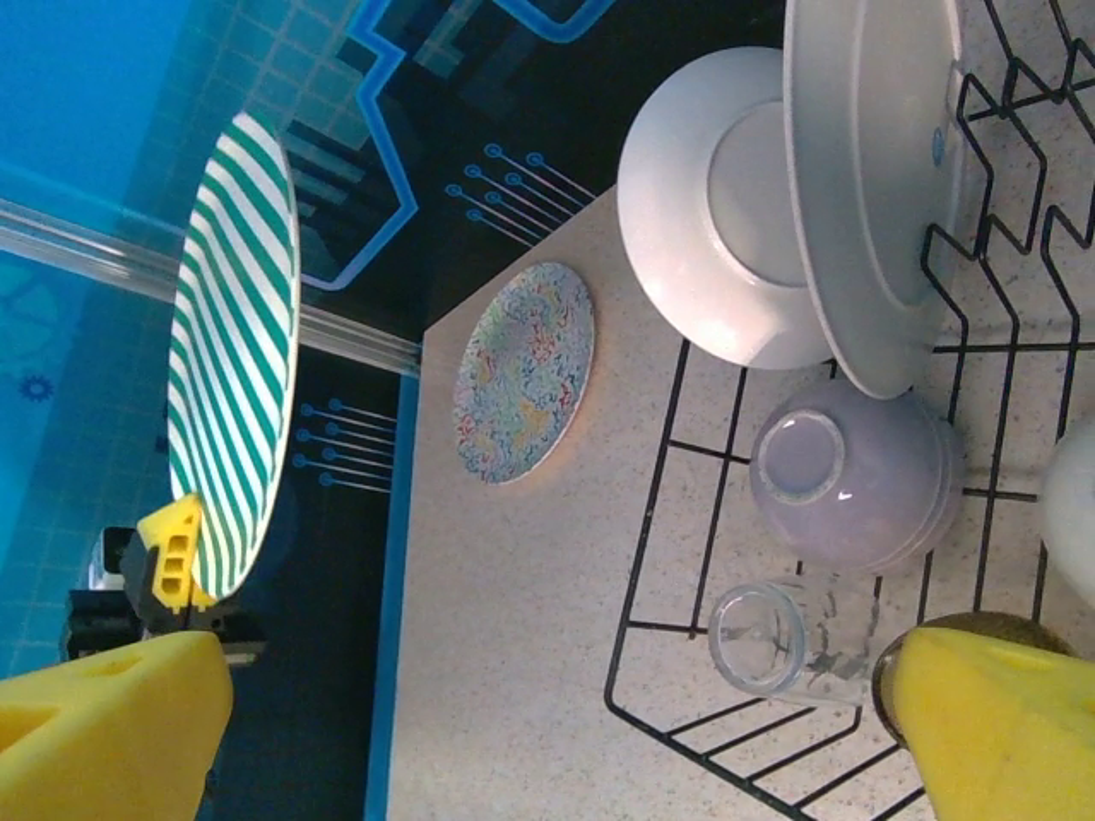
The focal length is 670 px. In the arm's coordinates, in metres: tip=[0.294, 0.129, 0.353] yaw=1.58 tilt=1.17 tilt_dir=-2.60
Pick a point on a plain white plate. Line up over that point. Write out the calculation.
Plain white plate: at (702, 189)
Where the gripper would land: right of the picture
Error right in the picture: about -0.089 m
Error up in the picture: about 0.274 m
Picture right, in the arm's axes = (cos(yaw), sin(yaw)) = (cos(1.58), sin(1.58)) = (-0.009, 1.000)
Picture up, in the arm's axes = (-sin(yaw), cos(yaw)) = (-1.000, -0.009)
Move = error right * picture right + error up * picture up = -0.089 * (-0.009, 1.000) + 0.274 * (-1.000, -0.009) = (-0.273, -0.091) m
New position = tip + move = (0.294, 0.129) + (-0.273, -0.091) = (0.021, 0.038) m
Length of the move = sqrt((-0.273)^2 + (-0.091)^2) = 0.288 m
Already lined up (within 0.02 m)? 0.288 >= 0.02, so no
